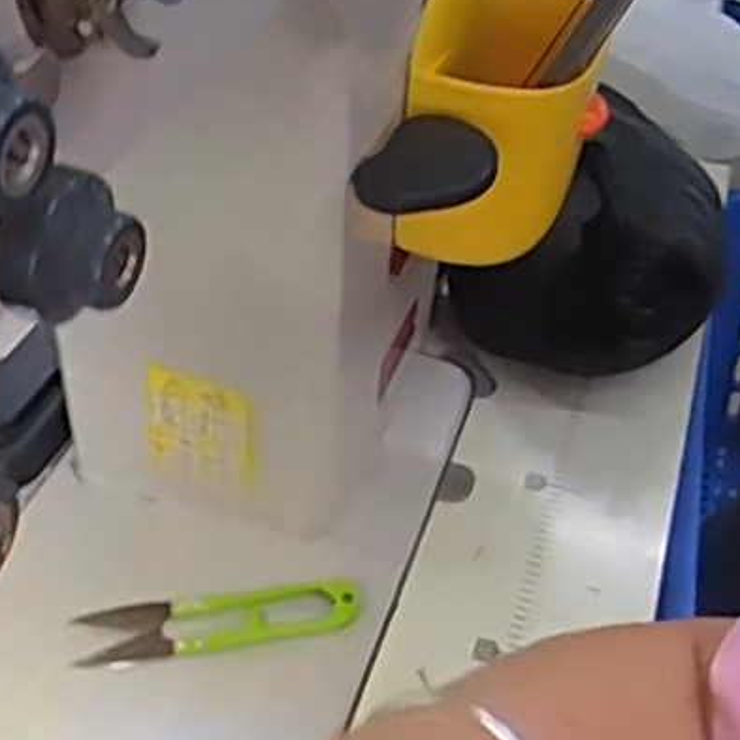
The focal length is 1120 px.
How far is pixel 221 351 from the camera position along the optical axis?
0.45 m

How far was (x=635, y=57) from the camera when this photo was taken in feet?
2.27

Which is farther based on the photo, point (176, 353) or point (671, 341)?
point (671, 341)

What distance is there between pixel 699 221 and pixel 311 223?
0.29 m

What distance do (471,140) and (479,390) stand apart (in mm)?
221

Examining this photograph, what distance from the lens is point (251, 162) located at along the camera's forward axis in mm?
390

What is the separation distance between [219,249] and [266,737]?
7.96 inches

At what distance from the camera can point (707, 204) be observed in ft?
2.06

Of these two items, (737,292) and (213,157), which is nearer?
(213,157)

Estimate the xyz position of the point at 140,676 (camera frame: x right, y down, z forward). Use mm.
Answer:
(-95, 127, 482)

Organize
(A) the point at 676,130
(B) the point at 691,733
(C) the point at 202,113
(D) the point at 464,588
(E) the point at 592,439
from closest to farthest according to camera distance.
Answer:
(B) the point at 691,733 → (C) the point at 202,113 → (D) the point at 464,588 → (E) the point at 592,439 → (A) the point at 676,130

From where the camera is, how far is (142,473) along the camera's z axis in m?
0.55

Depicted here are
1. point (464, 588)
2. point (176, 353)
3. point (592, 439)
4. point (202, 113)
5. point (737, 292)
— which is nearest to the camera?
point (202, 113)

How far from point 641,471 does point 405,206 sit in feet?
0.84

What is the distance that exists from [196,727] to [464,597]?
5.07 inches

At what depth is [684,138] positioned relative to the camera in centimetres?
75.8

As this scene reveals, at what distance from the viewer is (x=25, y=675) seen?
0.48 metres

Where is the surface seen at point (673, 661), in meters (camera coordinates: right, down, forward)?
(0.094, 0.091, 0.349)

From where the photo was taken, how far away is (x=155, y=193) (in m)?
0.39

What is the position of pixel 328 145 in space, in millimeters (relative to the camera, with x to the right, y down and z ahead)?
(-15, -79, 392)

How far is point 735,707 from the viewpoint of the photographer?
323 mm

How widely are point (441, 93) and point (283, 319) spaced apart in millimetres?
107

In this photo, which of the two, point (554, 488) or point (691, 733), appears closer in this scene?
point (691, 733)
